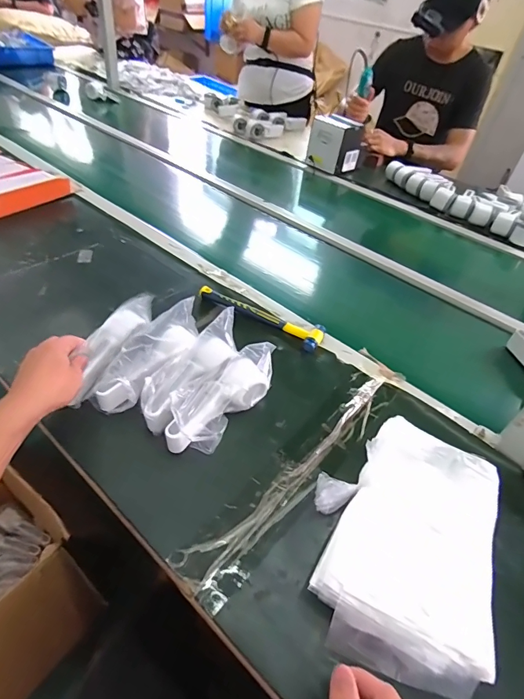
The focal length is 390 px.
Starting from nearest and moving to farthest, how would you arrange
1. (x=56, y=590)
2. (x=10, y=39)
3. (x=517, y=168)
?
(x=56, y=590)
(x=10, y=39)
(x=517, y=168)

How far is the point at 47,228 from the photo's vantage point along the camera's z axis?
877 millimetres

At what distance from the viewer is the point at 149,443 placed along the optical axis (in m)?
0.529

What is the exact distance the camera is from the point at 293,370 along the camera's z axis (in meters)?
0.640

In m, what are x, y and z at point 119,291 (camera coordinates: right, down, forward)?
(-0.281, -0.115, 0.770)

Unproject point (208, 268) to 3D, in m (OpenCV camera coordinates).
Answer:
(-0.112, -0.173, 0.830)

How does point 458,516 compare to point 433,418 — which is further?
point 433,418

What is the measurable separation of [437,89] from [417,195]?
20.83 inches

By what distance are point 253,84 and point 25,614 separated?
76.79 inches

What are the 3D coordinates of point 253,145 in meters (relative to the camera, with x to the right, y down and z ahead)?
(-0.032, -0.776, 1.489)

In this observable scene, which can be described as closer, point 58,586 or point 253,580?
point 253,580

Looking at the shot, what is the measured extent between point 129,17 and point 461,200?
1.956 meters

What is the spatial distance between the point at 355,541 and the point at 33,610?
0.621m

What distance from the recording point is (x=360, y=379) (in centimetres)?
63.5

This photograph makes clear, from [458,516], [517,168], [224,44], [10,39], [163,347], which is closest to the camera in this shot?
[458,516]

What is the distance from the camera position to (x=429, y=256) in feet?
6.877

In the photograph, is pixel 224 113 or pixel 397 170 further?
pixel 224 113

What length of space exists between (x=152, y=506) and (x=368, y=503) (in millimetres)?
265

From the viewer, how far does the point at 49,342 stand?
19.26 inches

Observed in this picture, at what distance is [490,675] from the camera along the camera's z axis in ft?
1.145

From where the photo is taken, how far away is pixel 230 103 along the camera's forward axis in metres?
1.657

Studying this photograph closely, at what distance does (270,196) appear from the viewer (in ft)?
7.058

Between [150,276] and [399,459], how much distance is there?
1.937 feet
